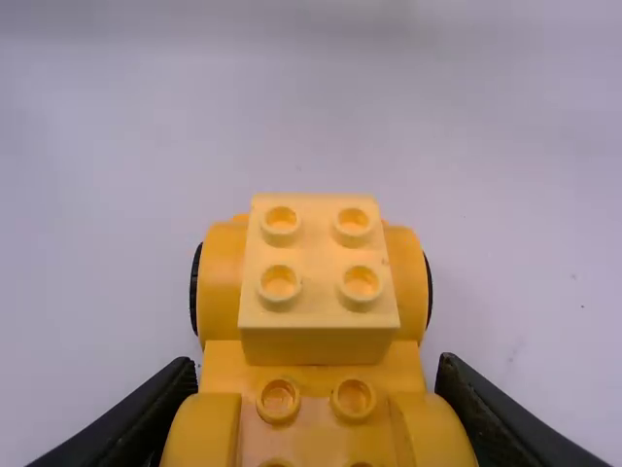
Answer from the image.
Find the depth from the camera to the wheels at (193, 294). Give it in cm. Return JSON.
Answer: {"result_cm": 9}
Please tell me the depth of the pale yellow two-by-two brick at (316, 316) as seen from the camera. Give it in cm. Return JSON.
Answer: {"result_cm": 7}
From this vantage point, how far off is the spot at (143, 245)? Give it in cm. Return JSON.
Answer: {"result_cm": 13}
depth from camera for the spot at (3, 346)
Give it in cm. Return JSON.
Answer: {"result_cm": 11}
